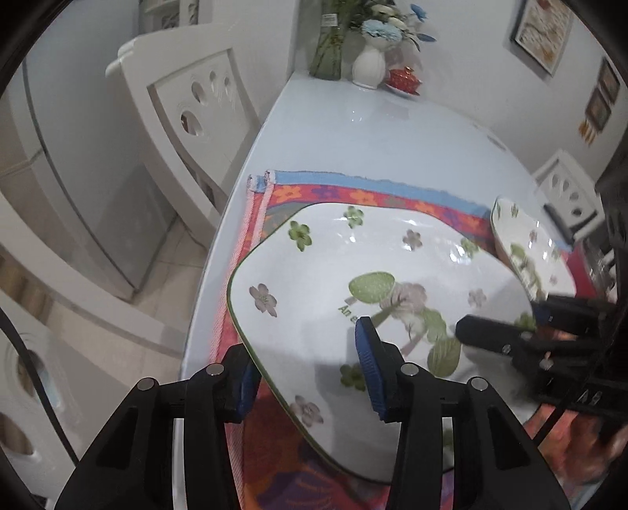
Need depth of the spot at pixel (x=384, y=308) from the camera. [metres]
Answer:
That's 0.153 m.
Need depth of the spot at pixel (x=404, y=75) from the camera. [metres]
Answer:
That's 0.509 m.
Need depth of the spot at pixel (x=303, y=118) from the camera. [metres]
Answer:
That's 0.341 m.
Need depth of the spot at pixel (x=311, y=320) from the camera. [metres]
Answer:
That's 0.134 m.
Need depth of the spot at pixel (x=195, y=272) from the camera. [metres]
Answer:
That's 0.985 m.
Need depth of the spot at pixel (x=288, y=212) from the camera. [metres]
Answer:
That's 0.196 m.
